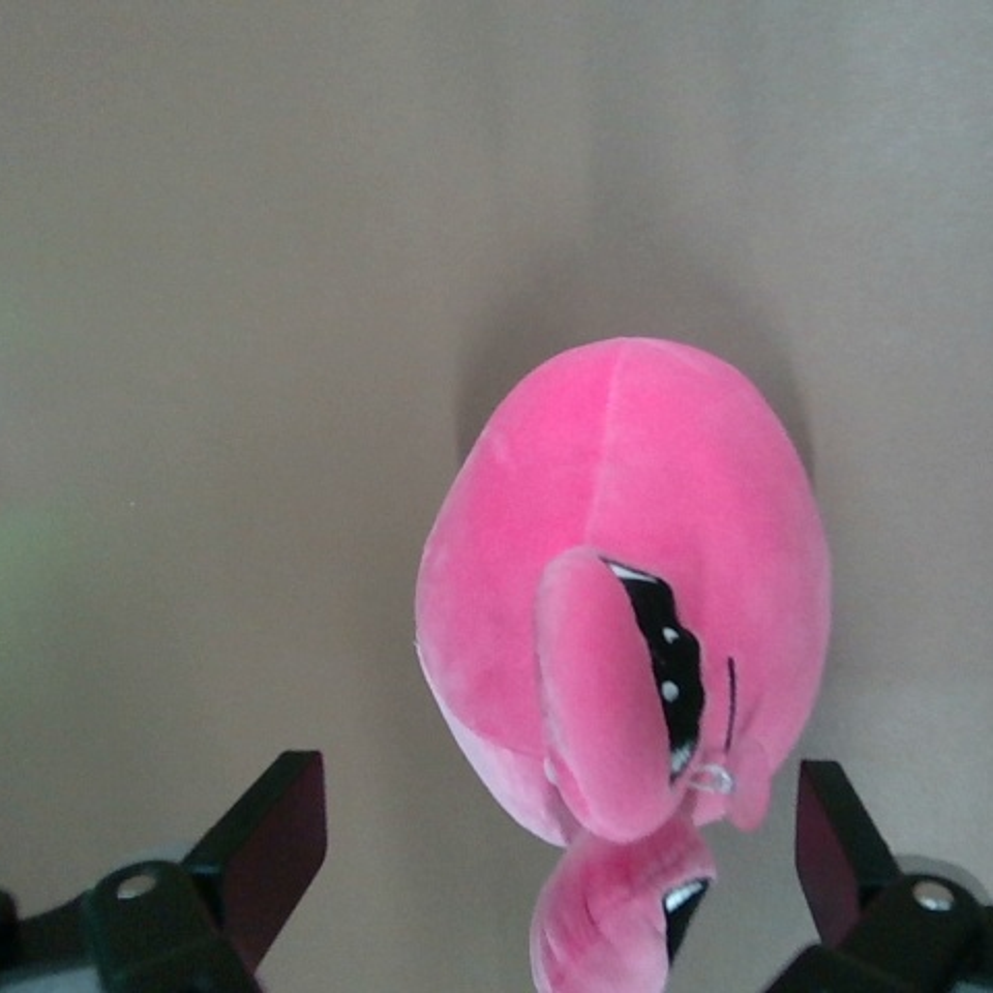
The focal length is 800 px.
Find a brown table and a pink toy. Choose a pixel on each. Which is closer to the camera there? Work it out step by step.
Brown table: at (193, 311), depth ≈ 37.5 cm
Pink toy: at (617, 621), depth ≈ 16.1 cm
Comparison: 16.1 < 37.5
Closer: pink toy
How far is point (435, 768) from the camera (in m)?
0.407
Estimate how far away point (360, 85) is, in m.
0.331
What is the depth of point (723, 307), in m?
0.318
